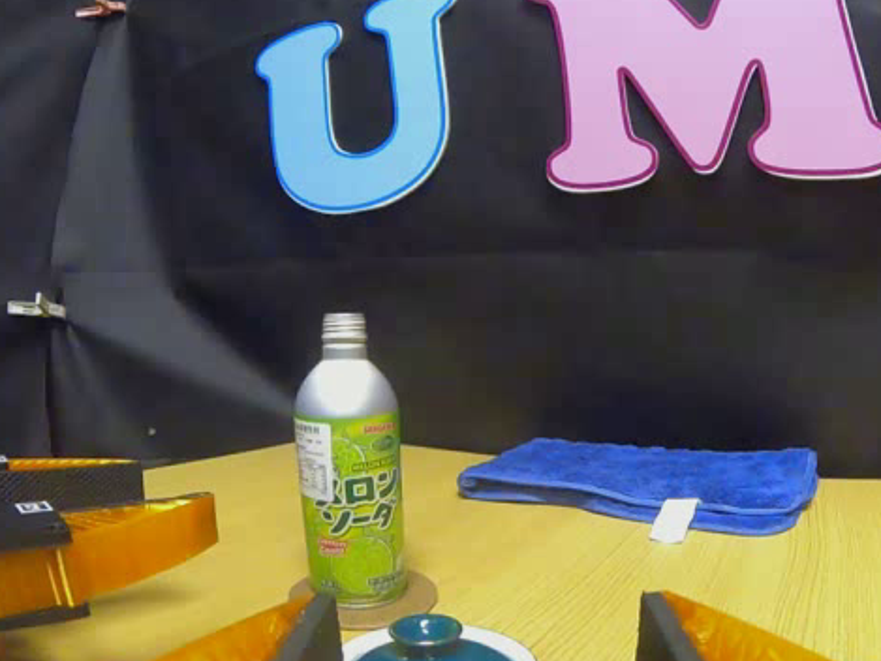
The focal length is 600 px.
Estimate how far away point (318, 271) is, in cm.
89.9
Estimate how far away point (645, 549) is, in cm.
46.5
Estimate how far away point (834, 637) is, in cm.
26.8
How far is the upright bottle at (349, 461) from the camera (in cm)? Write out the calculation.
Real size ≈ 6.5 cm
Edges: (296, 464), (401, 459)
Size in the image = sqrt((401 - 296)^2 + (464 - 459)^2) = 105 px
Depth = focal length * real size / size in the image = 600 * 6.5 / 105 = 37.1 cm
